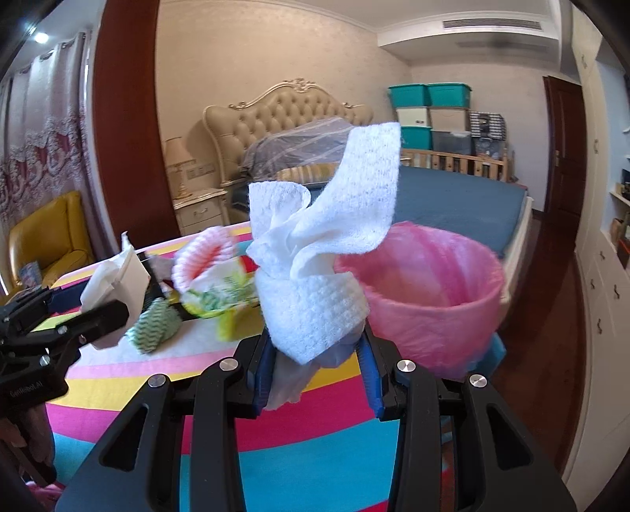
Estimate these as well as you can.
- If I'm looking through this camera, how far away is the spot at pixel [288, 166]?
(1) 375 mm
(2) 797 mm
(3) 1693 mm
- (3) 1693 mm
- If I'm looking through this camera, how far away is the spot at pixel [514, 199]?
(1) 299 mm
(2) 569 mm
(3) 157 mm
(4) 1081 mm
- (4) 1081 mm
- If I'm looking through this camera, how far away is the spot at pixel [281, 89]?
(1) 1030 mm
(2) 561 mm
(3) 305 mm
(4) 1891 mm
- (4) 1891 mm
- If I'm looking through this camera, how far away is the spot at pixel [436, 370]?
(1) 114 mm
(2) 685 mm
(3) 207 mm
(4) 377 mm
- (3) 207 mm
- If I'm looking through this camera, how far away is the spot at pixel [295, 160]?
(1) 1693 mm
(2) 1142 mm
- (1) 1693 mm
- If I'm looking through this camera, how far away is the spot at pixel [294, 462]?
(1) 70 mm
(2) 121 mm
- (2) 121 mm
